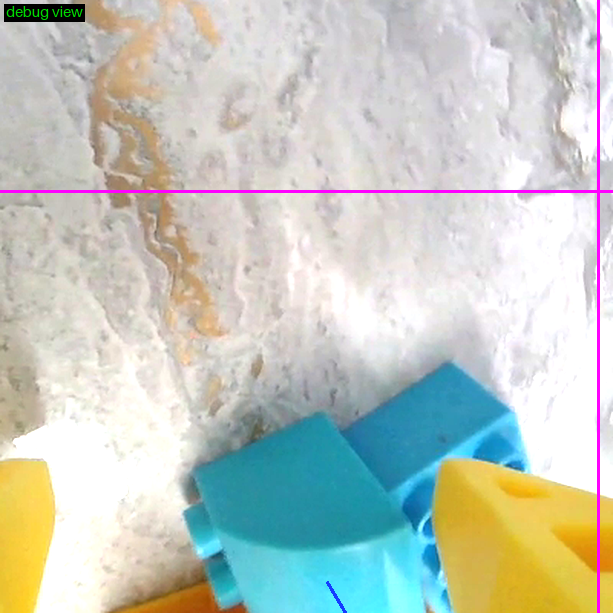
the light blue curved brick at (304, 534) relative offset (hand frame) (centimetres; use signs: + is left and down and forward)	[-1.0, 1.0, 0.1]
